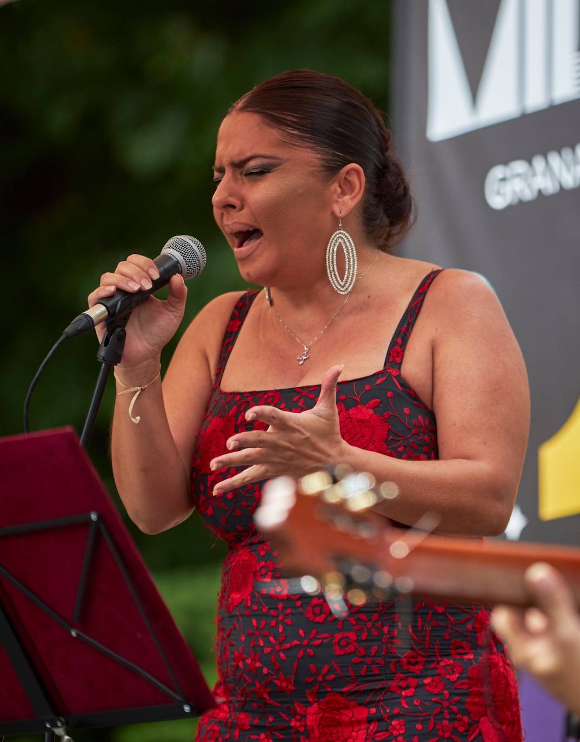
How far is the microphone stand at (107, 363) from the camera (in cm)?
468.9
